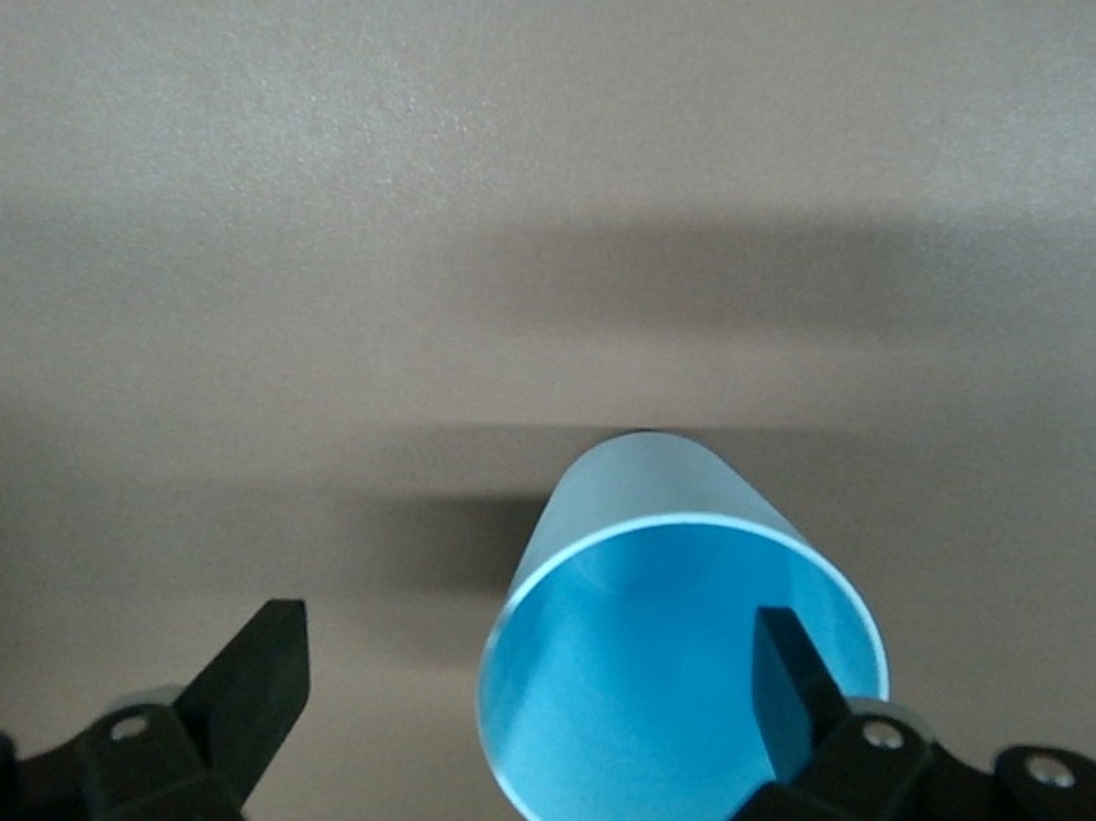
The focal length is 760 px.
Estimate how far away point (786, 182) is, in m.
0.20
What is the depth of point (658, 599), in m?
0.22
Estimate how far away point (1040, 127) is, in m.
0.20
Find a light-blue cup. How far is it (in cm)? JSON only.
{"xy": [615, 683], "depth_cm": 19.0}
